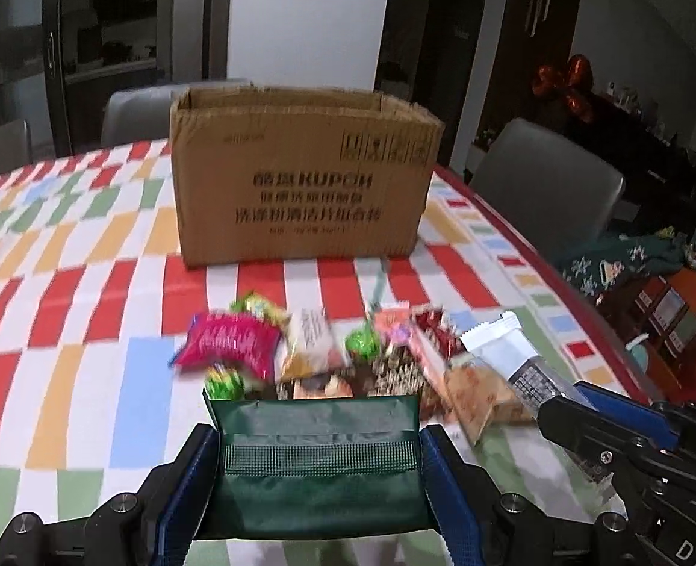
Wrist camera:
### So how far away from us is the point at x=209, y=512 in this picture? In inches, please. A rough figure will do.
4

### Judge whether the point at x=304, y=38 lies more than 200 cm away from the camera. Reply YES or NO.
NO.

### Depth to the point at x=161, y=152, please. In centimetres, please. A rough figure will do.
60

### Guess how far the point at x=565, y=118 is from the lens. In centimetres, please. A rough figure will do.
225

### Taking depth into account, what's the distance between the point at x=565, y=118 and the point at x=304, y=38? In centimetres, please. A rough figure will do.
209

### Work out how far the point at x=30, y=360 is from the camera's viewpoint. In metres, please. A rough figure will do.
0.22

